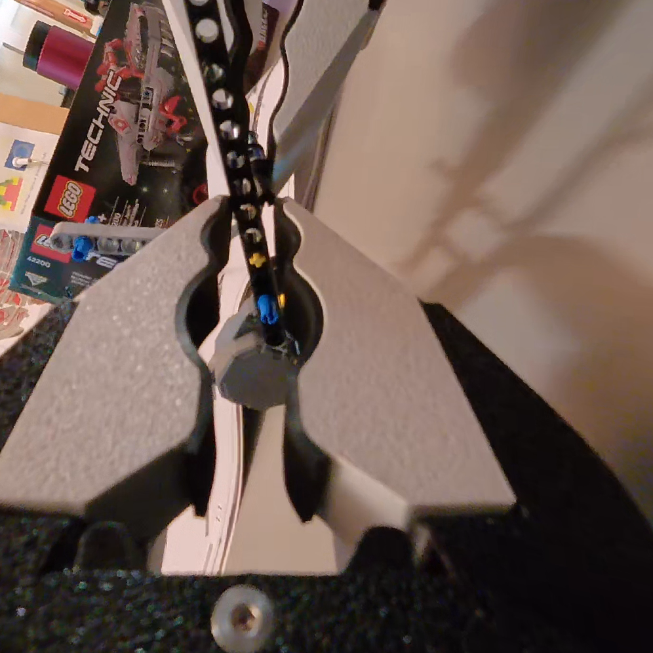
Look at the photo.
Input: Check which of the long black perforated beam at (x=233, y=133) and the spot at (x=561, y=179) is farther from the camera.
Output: spot at (x=561, y=179)
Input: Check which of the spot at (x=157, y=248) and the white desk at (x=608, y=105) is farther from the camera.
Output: white desk at (x=608, y=105)
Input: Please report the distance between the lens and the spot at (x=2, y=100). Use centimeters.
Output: 47.8
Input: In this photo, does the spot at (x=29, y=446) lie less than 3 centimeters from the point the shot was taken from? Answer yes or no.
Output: No
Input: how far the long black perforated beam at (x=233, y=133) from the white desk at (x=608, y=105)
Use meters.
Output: 0.102
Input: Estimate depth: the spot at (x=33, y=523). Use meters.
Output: 0.061
